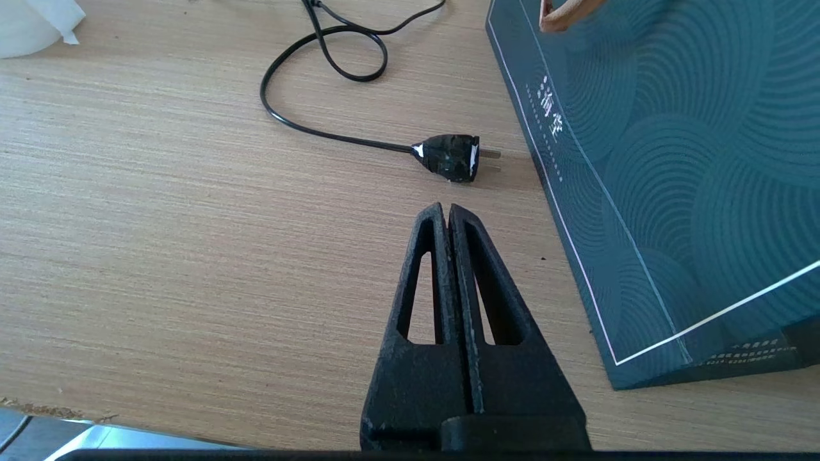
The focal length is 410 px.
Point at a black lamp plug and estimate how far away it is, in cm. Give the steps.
Location: (448, 152)
Opposite edges: (456, 134), (456, 182)
Size in pixels = 182 - 134 = 48 px
True size: about 2.9 cm
Depth = focal length * true size / size in pixels = 410 * 2.9 / 48 = 24.8 cm
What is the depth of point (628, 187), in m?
0.184
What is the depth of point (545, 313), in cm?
22.6
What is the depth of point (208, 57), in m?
0.318
